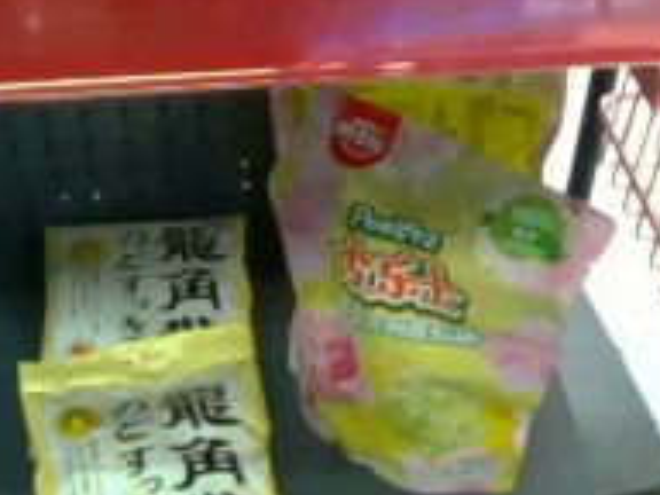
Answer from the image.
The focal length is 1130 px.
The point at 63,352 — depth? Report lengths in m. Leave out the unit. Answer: 0.680
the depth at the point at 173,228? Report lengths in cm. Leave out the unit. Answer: 74.4
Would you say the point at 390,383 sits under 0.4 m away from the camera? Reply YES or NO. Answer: NO
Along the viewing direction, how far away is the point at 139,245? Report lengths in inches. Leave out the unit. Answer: 28.9
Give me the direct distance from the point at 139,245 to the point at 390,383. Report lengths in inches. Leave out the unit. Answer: 8.6
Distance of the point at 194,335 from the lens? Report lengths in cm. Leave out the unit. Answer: 68.7
